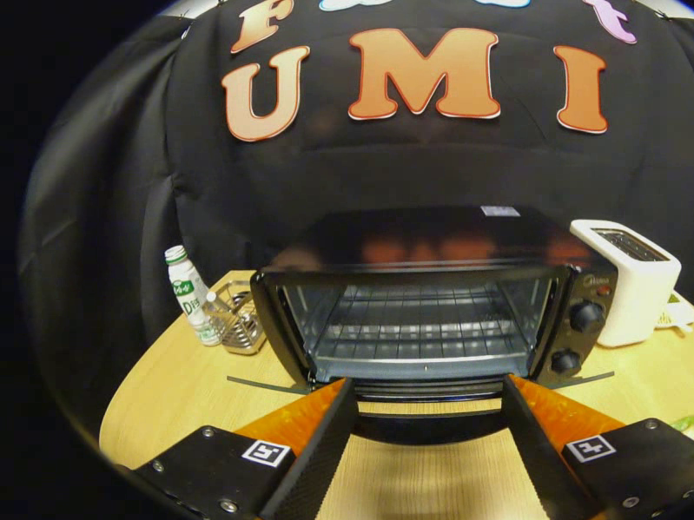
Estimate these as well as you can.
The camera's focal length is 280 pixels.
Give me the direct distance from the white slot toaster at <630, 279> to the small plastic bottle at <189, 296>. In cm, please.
60.9 centimeters or so.
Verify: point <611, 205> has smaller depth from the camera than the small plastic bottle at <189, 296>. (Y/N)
N
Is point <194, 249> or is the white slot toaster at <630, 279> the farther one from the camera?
Farther: point <194, 249>
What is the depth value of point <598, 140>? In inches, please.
Around 16.7 inches.
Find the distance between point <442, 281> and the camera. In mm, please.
Roughly 193 millimeters.
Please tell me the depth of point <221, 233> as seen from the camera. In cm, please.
89.9 centimeters.
